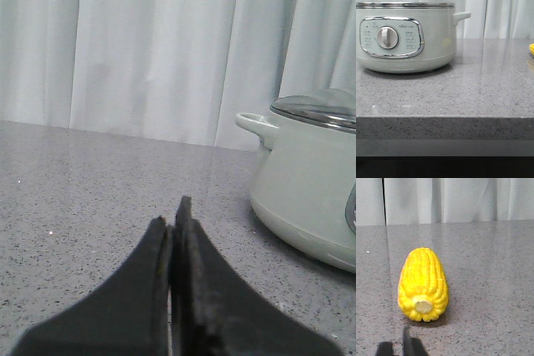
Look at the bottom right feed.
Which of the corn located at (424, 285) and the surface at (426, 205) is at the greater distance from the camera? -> Farther: the surface at (426, 205)
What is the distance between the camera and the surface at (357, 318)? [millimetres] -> It's about 365 millimetres away.
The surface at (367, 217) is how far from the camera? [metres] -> Estimated at 0.77 metres.
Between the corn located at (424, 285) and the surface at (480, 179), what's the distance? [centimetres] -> About 47 centimetres.
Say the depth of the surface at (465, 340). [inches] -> 13 inches from the camera.
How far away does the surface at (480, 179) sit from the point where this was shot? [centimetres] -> Depth: 75 centimetres.
